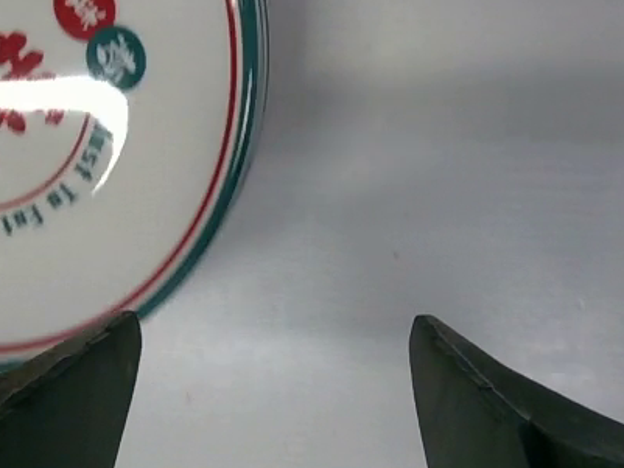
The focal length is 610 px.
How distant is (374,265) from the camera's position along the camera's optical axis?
0.223 metres

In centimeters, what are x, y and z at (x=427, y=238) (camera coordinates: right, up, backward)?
(4.1, -0.2, -21.9)

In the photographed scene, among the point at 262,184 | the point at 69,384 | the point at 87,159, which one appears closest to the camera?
the point at 69,384

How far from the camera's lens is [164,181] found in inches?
7.30

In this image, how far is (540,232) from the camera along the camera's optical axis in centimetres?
21.5

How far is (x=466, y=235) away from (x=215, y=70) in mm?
104

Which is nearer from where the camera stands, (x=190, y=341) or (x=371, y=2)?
(x=371, y=2)

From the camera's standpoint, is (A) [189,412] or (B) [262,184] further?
(A) [189,412]

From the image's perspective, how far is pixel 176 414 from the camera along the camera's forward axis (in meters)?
0.248

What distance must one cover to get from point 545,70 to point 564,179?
0.121 feet

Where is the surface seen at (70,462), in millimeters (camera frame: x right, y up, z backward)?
(-42, -40, -104)

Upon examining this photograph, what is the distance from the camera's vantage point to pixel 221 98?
0.569ft

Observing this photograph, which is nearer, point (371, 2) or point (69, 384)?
point (69, 384)

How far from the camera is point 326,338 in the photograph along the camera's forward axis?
233 mm

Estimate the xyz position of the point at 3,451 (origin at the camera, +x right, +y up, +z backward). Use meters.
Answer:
(-0.042, -0.030, -0.081)

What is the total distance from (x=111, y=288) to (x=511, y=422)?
14.5 cm

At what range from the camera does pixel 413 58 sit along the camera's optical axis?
20.2cm

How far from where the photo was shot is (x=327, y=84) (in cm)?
20.6

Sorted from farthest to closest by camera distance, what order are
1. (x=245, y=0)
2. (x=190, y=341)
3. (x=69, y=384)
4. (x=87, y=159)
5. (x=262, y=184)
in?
1. (x=190, y=341)
2. (x=262, y=184)
3. (x=87, y=159)
4. (x=245, y=0)
5. (x=69, y=384)

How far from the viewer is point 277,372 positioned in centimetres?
23.9

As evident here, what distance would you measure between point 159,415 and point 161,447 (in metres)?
0.015

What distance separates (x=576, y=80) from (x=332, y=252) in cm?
9.9

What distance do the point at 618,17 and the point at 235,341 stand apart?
0.172m
